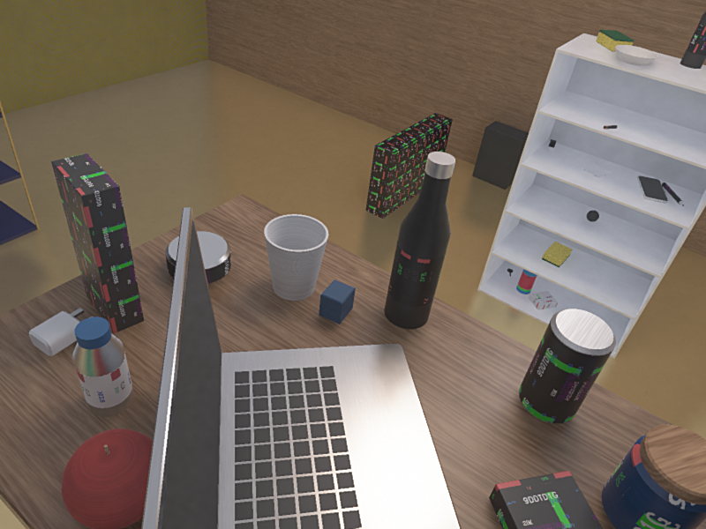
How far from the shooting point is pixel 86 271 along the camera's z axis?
63.9cm

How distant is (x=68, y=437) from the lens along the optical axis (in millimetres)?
538

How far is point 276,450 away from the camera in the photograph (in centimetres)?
53.6

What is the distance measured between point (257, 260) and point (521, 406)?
0.405 meters

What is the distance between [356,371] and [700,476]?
338 mm

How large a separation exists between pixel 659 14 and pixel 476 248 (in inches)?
48.33

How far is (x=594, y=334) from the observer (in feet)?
1.820

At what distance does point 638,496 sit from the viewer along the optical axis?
1.593ft

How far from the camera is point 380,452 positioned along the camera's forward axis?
1.796 feet

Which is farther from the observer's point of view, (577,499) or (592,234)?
(592,234)

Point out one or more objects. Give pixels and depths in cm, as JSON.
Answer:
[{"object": "can", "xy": [566, 365], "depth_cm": 55.5}, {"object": "box", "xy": [100, 239], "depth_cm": 56.8}, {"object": "charger", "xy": [56, 332], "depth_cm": 60.8}, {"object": "block", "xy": [336, 301], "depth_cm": 67.9}]

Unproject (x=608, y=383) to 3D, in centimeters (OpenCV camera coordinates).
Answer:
(89.4, 41.5, 190.8)

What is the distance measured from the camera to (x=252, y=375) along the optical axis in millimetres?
606

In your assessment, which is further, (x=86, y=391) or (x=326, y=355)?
(x=326, y=355)

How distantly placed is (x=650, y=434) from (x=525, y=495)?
126mm

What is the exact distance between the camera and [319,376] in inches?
24.24

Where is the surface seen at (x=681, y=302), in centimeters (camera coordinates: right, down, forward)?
(139.3, 16.3, 231.1)

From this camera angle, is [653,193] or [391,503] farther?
[653,193]
